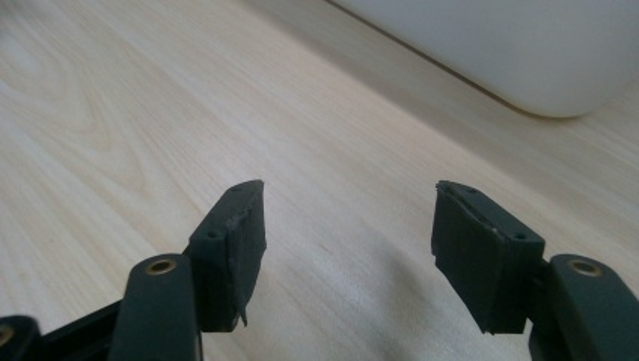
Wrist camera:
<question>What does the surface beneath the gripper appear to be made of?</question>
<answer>It appears to be made of light-coloured wood or a wood-effect laminate.</answer>
<question>How far does pixel [190, 178] sit from the spot @ [489, 51], in mm?</question>
<answer>Looks like 147 mm.</answer>
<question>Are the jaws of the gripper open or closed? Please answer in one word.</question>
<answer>Open</answer>
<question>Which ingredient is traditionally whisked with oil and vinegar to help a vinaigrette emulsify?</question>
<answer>Mustard</answer>
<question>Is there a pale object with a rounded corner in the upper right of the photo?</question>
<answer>Yes, there is.</answer>
